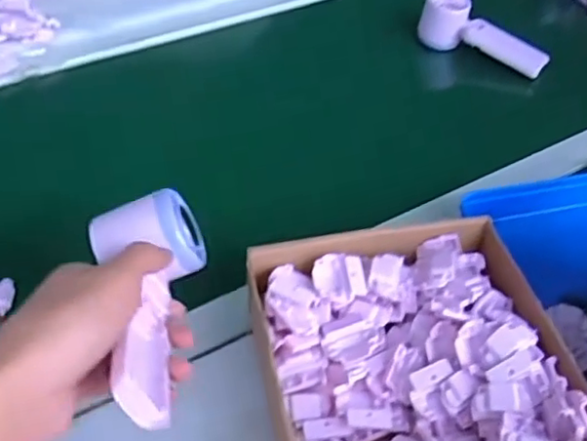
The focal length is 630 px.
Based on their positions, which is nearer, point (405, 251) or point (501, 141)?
point (405, 251)

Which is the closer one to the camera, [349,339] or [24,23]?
[349,339]

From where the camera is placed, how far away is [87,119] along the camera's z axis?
899 millimetres

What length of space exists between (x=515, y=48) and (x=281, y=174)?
1.216ft

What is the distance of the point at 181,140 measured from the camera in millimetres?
947

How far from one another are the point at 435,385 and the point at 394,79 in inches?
22.19

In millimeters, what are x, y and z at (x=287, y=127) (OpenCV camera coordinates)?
(-8, -136, 941)

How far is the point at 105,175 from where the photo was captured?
0.92 m

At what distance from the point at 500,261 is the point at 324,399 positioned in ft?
0.56

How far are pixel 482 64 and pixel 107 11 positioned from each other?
0.49 meters

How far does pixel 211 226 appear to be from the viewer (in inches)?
37.84

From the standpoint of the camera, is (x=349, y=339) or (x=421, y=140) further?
(x=421, y=140)

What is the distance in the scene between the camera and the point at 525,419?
0.38m

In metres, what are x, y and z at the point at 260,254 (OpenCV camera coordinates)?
(-0.023, 0.025, 0.460)

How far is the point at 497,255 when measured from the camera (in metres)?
0.47

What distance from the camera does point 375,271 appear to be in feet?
1.48

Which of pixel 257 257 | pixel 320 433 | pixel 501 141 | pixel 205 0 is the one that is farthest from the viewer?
pixel 205 0

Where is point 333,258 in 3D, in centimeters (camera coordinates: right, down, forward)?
(3.0, 2.7, 45.6)

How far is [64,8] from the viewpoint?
852 mm

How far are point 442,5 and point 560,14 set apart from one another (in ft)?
0.88

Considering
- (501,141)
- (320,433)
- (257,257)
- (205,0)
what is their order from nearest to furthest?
(320,433) < (257,257) < (501,141) < (205,0)

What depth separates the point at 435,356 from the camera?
0.42 meters

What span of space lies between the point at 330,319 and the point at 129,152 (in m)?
0.57
